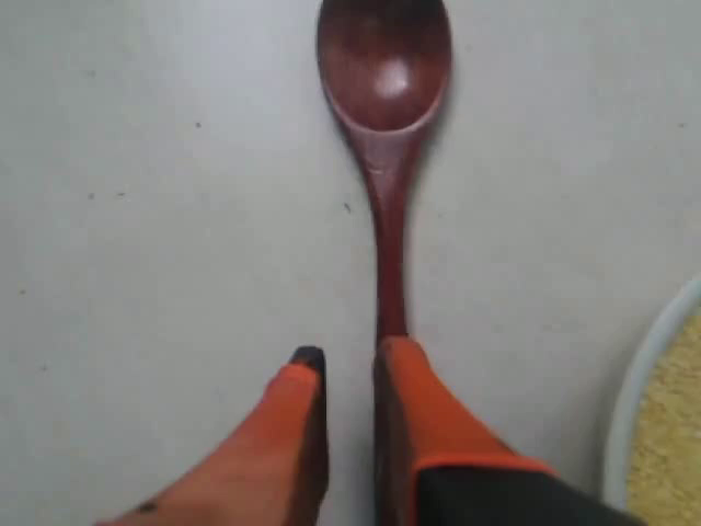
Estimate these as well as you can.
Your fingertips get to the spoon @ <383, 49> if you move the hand 9 mm to the right, 71 mm up and 68 mm forward.
